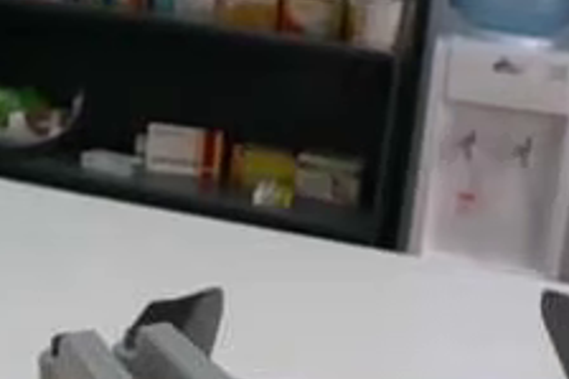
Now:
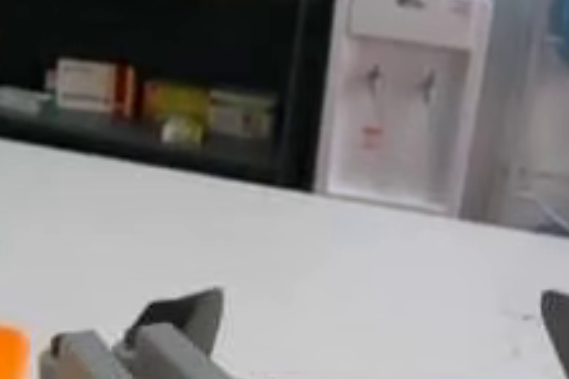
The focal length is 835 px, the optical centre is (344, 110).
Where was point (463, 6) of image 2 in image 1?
[560, 71]
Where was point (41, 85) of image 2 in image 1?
[132, 148]
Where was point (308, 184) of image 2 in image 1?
[400, 246]
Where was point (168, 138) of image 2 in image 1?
[259, 202]
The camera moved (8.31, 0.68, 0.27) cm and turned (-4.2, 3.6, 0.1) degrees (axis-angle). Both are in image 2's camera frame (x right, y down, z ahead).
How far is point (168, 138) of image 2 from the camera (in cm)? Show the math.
In image 1: (259, 202)
Lens distortion: small
Corrected for the turn = (259, 202) rotated by (4.2, -3.6, -0.1) degrees = (206, 141)
Disparity in x = 206 − 168 = 38 px
Pixels from centre = 206 − 344 = -138 px
Depth = (focal length × move right − pixels from centre × move ahead) ÷ disparity = (835 × 8.31 − (-138) × 0.27) ÷ 38 = (6938.85 − (-37.26)) ÷ 38 = 6976.11 ÷ 38 = 183.6 cm
